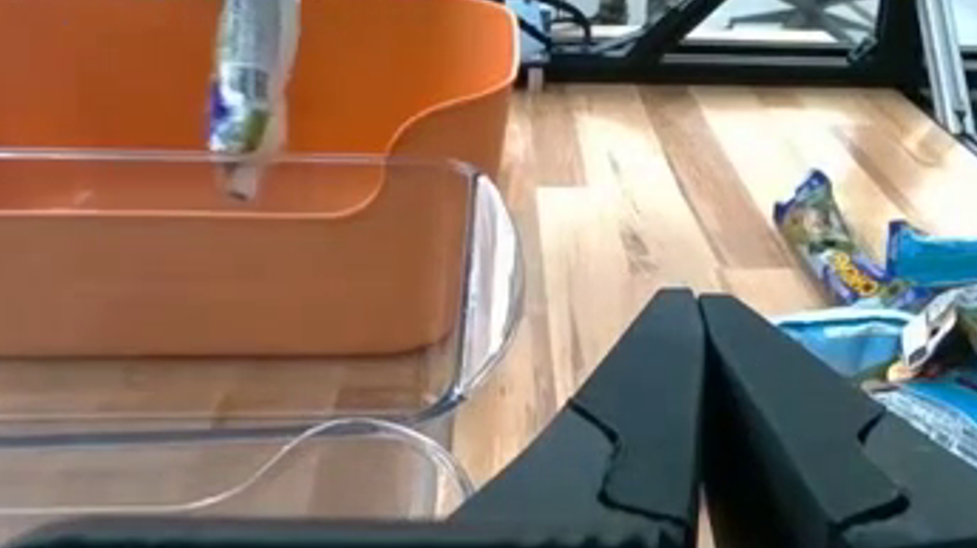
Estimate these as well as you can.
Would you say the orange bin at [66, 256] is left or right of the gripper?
Left
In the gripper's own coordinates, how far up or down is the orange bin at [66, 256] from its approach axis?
89 mm down
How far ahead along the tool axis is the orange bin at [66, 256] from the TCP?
Approx. 217 mm
